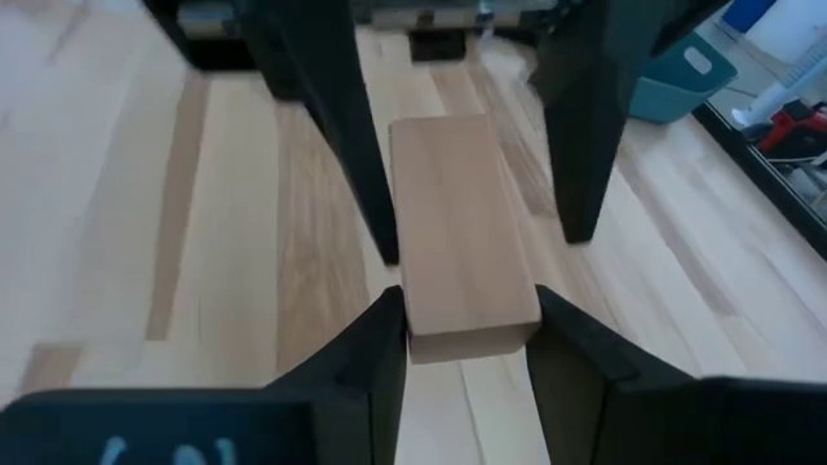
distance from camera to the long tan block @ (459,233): 9.8 cm.
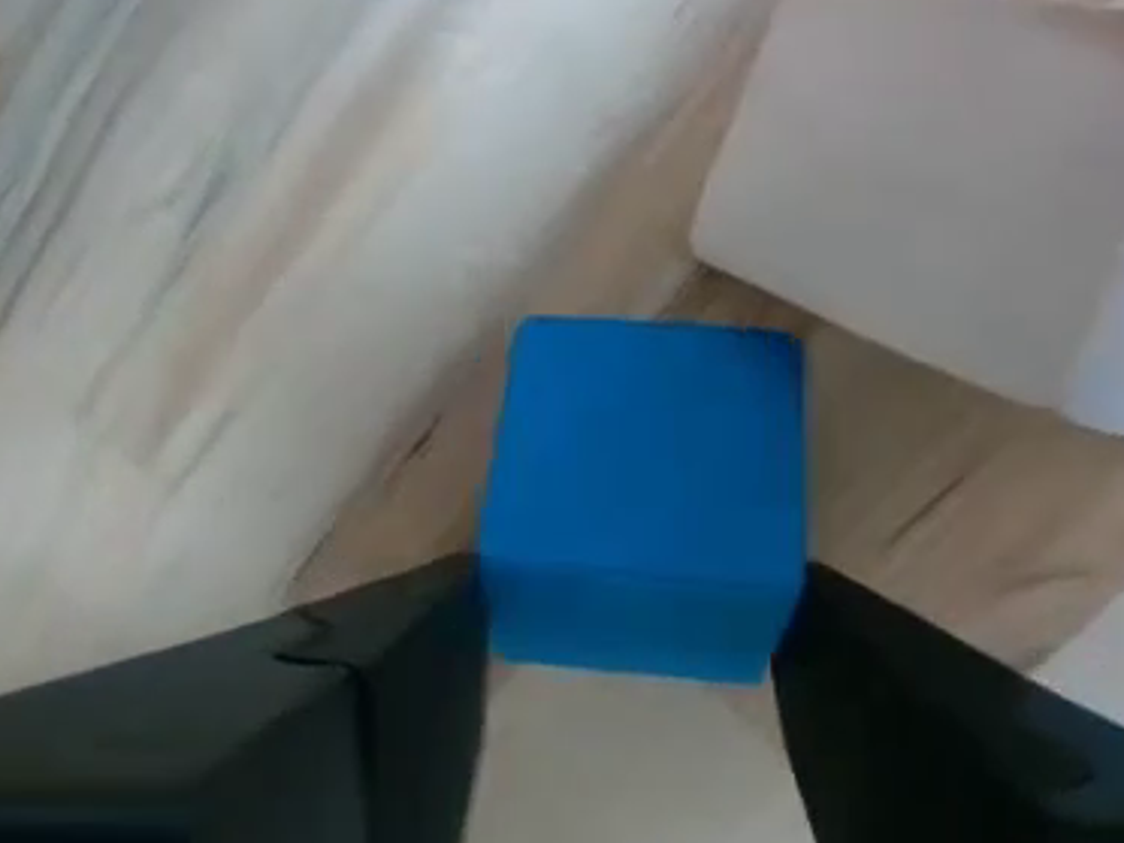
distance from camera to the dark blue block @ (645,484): 9.9 cm.
